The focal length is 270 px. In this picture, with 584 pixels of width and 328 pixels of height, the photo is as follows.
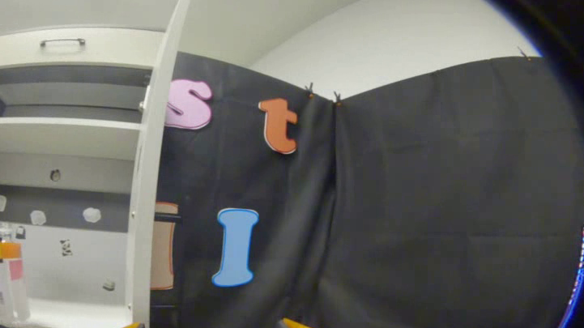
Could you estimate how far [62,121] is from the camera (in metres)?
0.328

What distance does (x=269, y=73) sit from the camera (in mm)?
1806

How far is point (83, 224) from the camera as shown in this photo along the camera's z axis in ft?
1.569

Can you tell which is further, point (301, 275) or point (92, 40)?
point (301, 275)

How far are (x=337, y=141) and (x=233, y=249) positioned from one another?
2.062ft

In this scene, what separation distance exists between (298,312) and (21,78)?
3.998 ft

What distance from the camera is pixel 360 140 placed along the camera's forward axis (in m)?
0.977

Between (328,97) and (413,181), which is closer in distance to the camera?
(413,181)

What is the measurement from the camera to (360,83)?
1.192 metres

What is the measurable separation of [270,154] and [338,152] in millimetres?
293

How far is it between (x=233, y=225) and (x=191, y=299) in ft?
1.001

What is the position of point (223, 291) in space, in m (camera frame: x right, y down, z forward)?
(-0.206, 0.471, 0.719)

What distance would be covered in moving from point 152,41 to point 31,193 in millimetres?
543

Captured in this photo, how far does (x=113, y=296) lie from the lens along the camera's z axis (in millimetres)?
465

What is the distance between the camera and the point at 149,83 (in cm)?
50.4

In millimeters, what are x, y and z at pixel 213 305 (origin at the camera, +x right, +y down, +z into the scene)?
(-232, 521, 689)

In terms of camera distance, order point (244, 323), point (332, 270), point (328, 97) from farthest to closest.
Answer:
point (328, 97)
point (332, 270)
point (244, 323)

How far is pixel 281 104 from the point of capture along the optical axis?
0.994m

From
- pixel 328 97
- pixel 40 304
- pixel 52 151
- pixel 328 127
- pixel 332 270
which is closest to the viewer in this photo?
pixel 40 304

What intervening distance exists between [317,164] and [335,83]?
23.47 inches

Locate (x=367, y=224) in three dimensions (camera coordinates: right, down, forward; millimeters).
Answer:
(264, 214, 832)

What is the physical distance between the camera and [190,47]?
177.7 cm
